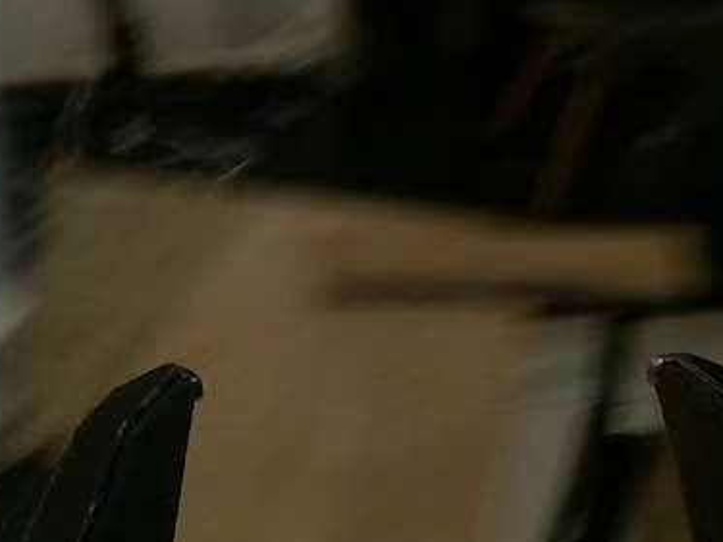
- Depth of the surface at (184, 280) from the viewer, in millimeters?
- about 301 millimeters
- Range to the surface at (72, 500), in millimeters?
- about 73 millimeters
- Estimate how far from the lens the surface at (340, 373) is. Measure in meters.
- about 0.264 meters
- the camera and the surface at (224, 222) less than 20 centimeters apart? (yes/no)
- no
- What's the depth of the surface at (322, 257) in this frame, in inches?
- about 12.3 inches
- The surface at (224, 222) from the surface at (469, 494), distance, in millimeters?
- about 158 millimeters
